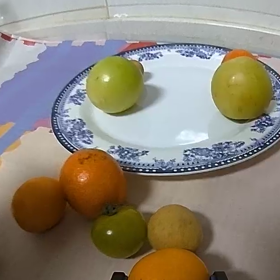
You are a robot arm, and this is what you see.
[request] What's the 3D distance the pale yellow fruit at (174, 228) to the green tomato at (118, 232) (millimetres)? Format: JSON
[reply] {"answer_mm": 28}
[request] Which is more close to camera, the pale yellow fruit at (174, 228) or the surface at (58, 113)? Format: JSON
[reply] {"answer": "pale yellow fruit at (174, 228)"}
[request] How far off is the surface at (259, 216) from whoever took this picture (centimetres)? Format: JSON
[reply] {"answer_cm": 15.2}
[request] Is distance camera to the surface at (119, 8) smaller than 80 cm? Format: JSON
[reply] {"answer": true}
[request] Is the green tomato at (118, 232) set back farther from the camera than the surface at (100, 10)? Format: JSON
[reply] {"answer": false}
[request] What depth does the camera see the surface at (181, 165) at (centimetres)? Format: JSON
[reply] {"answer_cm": 17.7}
